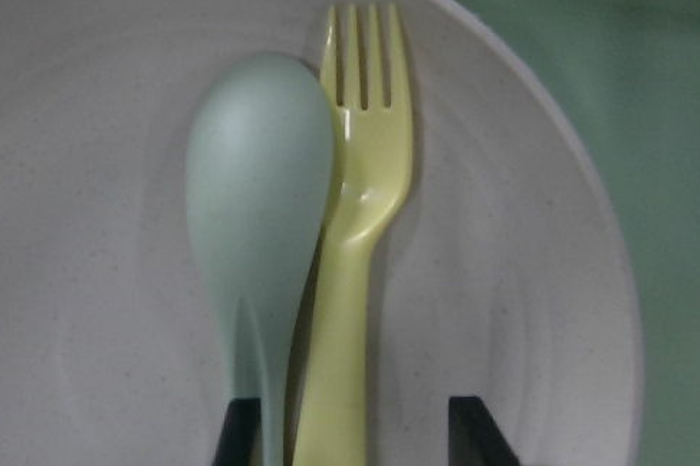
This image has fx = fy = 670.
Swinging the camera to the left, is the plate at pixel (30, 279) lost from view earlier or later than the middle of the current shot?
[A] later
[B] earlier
A
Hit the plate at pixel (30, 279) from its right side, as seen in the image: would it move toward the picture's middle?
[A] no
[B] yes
A
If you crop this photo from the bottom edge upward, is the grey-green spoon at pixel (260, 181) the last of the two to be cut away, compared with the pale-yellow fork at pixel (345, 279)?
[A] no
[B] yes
B
